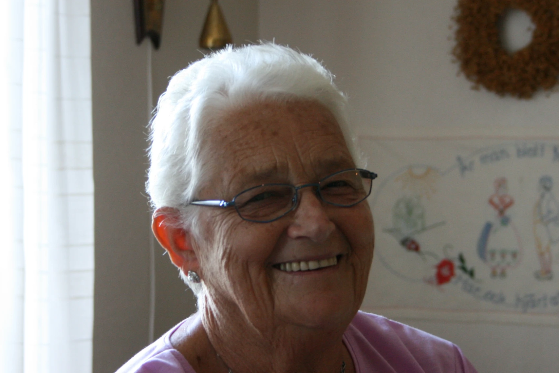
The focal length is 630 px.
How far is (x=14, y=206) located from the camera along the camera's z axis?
4.72 ft

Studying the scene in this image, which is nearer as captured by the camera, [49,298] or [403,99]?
[49,298]

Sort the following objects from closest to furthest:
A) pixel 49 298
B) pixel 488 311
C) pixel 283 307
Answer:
pixel 283 307
pixel 49 298
pixel 488 311

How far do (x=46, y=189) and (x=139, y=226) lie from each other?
0.65 meters

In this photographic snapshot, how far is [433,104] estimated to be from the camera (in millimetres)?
3148

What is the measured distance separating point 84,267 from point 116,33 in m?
0.80

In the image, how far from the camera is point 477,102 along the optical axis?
308 cm

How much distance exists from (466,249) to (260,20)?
5.32 feet

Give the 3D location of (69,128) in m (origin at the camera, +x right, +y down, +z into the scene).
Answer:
(-0.55, -0.15, 1.67)

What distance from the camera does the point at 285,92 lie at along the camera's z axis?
107cm

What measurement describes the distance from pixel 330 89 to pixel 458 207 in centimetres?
215

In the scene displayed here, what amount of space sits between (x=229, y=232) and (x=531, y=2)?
2398 mm

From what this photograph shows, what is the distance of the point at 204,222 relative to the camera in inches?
41.7

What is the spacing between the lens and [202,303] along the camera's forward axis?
1165 millimetres

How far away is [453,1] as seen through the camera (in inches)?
123

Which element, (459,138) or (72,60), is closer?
(72,60)

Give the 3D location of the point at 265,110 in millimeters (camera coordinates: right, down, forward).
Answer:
(-23, -125, 1054)

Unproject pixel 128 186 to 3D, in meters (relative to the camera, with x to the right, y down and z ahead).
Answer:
(-0.50, 0.00, 2.12)

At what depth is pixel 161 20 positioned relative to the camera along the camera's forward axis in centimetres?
225

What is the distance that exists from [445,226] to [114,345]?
5.85ft

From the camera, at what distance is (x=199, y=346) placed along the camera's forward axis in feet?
3.64

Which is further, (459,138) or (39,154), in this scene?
(459,138)

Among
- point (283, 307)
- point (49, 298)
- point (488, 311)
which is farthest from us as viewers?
point (488, 311)
